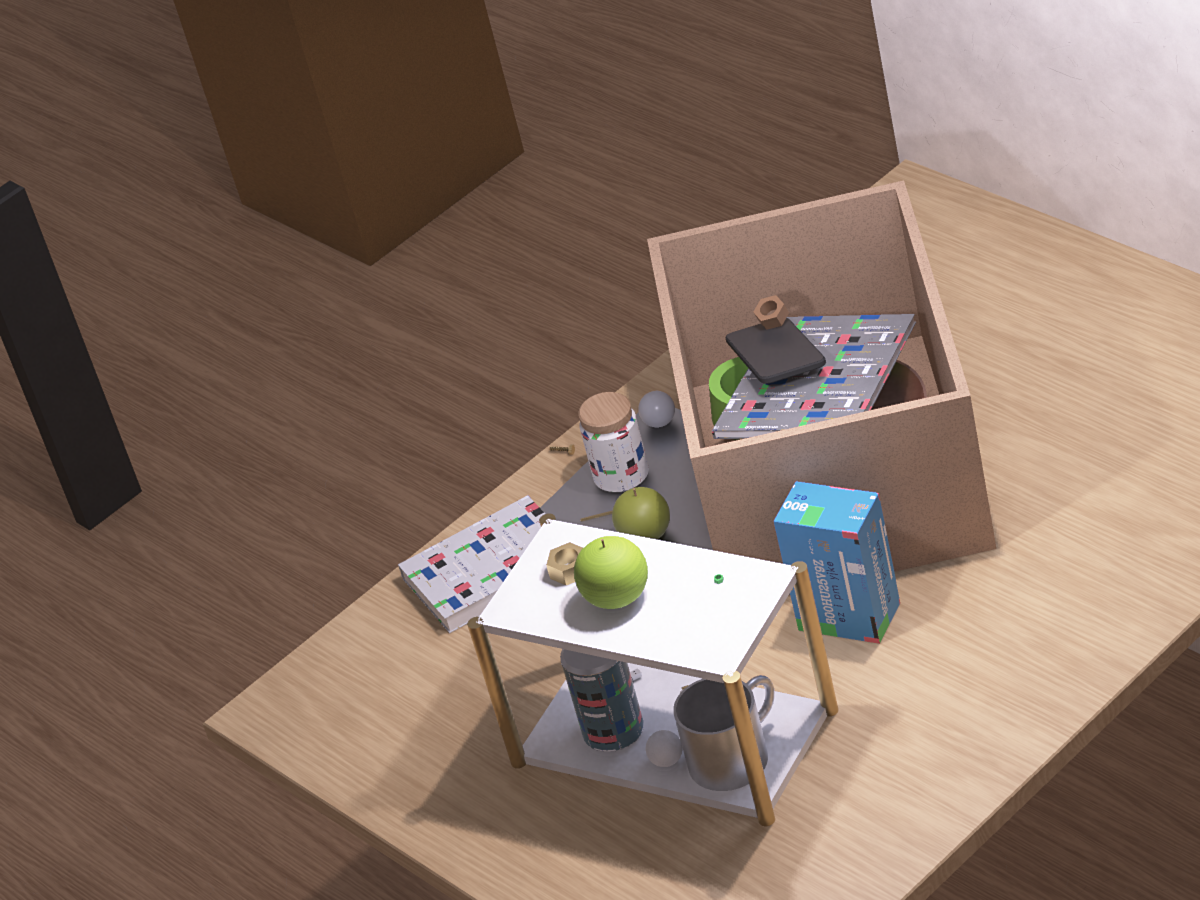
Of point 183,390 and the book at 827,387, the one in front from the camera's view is the book at 827,387.
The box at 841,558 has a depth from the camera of 3.46 m.
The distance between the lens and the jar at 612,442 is 3.75 m.
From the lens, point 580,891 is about 3.35 m away.
